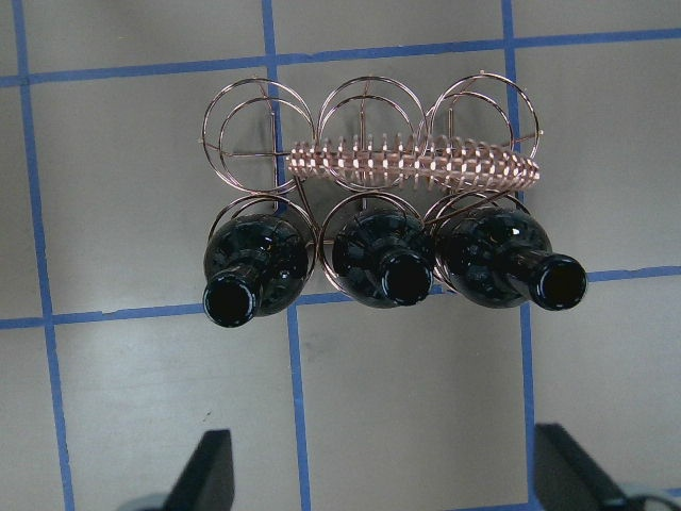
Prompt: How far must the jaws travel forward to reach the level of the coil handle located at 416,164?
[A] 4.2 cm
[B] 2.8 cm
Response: [B] 2.8 cm

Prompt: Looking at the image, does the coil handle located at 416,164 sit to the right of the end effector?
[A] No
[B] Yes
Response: [B] Yes

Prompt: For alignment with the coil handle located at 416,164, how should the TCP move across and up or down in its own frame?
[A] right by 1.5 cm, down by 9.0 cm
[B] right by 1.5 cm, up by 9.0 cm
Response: [B] right by 1.5 cm, up by 9.0 cm

